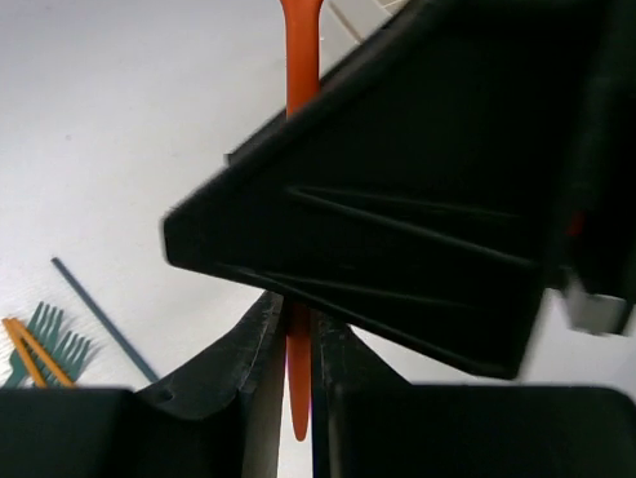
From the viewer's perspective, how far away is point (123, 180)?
40.5cm

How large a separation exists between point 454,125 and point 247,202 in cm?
4.3

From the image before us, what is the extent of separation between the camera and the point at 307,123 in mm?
91

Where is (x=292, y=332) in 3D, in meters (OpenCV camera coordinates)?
(-0.007, 0.027, 0.144)

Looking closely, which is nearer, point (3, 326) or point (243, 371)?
point (243, 371)

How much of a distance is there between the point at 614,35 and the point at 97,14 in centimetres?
48.5

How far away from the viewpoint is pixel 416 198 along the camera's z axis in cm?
9.2

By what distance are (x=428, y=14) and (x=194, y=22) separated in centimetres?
45.6

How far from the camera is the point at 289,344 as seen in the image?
146mm

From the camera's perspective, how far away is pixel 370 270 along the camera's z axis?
0.101m

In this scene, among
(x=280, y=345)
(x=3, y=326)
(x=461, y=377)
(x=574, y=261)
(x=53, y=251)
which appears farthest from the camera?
(x=461, y=377)

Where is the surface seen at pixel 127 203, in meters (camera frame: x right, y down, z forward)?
(-0.151, -0.028, 0.399)

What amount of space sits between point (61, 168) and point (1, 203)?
49 mm

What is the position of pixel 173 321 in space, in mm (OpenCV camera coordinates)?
(-108, 61, 377)

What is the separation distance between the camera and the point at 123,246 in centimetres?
38.6

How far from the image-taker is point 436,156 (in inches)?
3.43

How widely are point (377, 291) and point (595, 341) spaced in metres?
0.452

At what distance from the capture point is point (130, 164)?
41.1cm

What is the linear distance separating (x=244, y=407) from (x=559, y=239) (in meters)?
0.058

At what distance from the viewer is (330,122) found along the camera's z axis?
3.52 inches

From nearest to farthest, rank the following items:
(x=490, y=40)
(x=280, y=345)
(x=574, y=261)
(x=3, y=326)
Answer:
(x=490, y=40), (x=574, y=261), (x=280, y=345), (x=3, y=326)

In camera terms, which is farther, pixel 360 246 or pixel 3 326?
pixel 3 326

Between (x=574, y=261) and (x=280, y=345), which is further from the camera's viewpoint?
(x=280, y=345)
